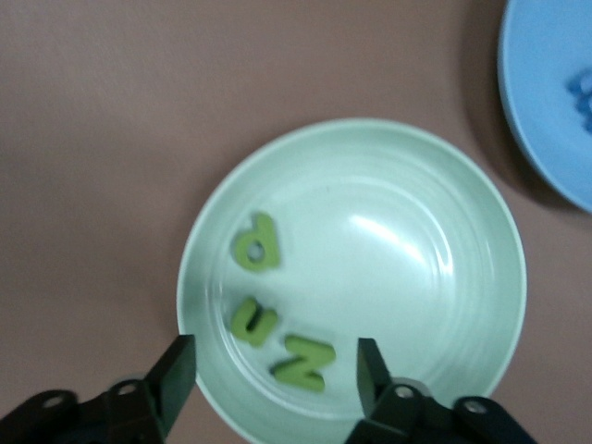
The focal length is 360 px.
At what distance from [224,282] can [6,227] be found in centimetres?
12.4

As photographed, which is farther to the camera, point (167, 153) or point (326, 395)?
point (326, 395)

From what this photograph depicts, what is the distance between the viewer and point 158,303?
21.2 cm

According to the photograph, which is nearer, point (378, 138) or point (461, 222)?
point (378, 138)

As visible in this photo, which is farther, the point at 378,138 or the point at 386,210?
the point at 386,210

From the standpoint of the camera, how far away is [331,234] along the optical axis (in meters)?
0.21

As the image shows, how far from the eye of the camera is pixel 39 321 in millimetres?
205

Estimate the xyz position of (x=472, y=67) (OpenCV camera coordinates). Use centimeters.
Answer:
(10.6, -9.7, 21.8)

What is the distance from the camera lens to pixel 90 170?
0.20 m

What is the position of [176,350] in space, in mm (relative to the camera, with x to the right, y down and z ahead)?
(-49, 50, 143)

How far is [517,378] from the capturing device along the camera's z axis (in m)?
0.24

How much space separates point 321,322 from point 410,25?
0.609 ft

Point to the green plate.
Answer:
(415,277)

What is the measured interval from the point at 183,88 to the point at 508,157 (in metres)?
0.20

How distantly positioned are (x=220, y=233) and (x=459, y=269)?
0.15m

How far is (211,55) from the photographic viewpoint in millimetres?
200

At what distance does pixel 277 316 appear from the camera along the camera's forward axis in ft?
0.71

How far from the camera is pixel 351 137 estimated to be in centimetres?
19.5
